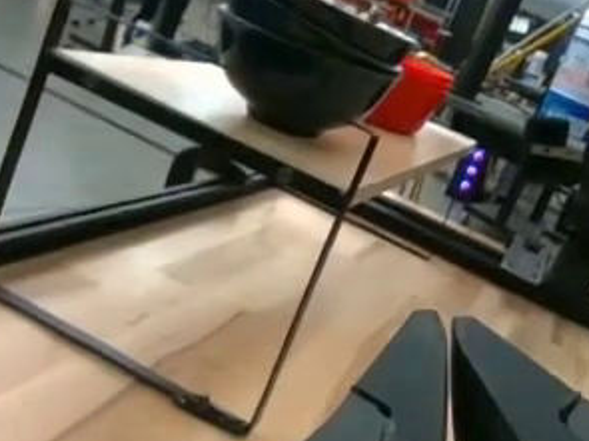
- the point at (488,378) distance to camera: 8 cm
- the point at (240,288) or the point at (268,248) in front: The point at (240,288)
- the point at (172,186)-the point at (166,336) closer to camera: The point at (166,336)
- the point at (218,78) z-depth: 56 cm
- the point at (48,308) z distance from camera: 52 cm
